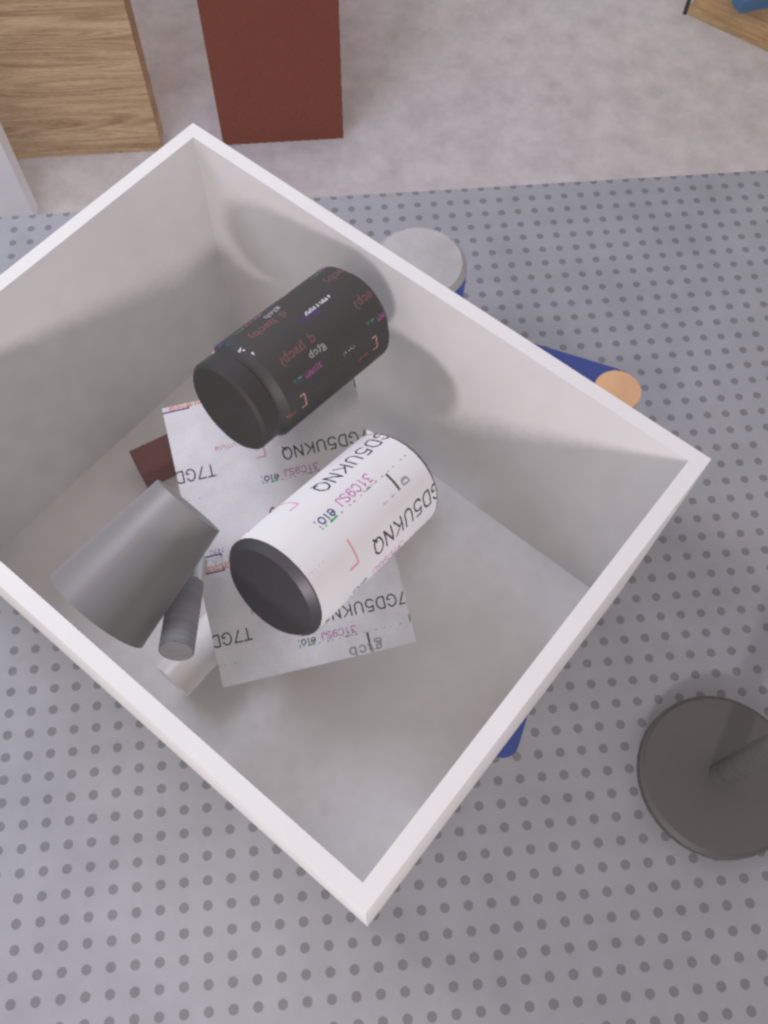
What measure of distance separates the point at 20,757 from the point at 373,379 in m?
0.372

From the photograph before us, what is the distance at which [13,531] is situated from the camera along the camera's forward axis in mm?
722

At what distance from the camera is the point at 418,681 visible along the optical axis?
68.3cm

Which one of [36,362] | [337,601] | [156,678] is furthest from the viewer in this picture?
[156,678]

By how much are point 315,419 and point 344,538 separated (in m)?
0.130

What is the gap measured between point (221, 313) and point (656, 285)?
391 mm

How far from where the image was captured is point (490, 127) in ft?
7.012

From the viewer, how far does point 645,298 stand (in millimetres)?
839

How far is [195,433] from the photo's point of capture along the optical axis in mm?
608

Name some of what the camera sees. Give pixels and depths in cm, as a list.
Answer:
- block (154, 460): 73.1 cm
- cup (136, 564): 52.4 cm

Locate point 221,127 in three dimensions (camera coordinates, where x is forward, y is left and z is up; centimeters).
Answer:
(205.4, 35.8, 84.8)

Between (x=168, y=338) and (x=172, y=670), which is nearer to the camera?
(x=172, y=670)

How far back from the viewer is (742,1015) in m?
0.595

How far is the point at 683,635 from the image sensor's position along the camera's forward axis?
2.308ft

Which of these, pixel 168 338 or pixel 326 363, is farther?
pixel 168 338

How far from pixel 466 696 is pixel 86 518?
0.327 metres

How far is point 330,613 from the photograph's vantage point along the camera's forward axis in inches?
20.07

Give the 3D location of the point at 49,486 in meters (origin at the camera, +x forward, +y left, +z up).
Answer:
(0.725, 0.260, 0.020)
